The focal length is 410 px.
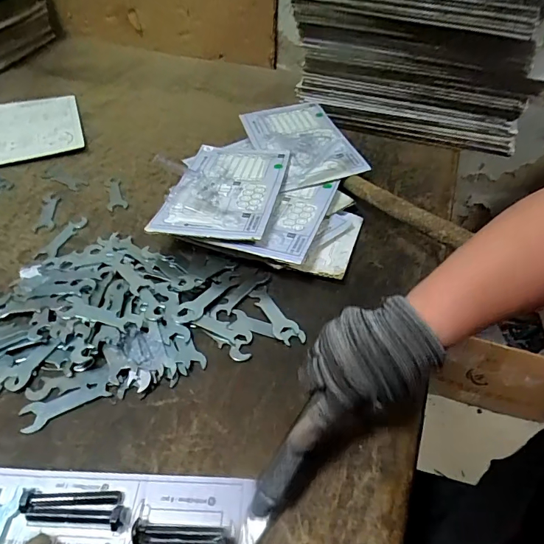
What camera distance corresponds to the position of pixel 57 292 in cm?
48.8

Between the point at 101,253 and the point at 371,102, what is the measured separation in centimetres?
55.3

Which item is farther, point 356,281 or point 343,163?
point 343,163

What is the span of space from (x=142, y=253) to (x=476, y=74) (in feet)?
1.978

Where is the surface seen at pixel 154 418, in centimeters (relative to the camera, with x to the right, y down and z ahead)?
(-11.1, 13.8, 39.1)

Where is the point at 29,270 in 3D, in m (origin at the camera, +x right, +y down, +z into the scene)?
(-0.301, -0.001, 0.514)

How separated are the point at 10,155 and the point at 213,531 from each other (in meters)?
0.719

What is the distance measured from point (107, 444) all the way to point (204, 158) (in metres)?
0.445

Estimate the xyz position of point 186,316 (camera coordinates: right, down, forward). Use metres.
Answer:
(-0.096, 0.050, 0.465)

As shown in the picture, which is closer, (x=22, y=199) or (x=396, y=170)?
(x=22, y=199)

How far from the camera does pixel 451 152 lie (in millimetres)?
762

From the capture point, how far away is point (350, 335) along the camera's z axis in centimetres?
33.9

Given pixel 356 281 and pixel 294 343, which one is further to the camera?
pixel 356 281

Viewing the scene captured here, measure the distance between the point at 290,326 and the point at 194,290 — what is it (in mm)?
126

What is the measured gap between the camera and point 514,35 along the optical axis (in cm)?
58.8

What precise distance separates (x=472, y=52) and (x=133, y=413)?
0.712 m

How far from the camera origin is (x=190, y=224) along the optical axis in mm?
523

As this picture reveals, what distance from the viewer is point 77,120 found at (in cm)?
83.2

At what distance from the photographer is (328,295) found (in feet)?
1.673

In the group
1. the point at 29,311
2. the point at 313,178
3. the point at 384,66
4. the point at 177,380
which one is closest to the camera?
the point at 177,380

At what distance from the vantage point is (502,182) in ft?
3.447

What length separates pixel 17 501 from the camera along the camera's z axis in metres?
0.337

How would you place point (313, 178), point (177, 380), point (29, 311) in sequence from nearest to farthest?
point (177, 380) → point (29, 311) → point (313, 178)
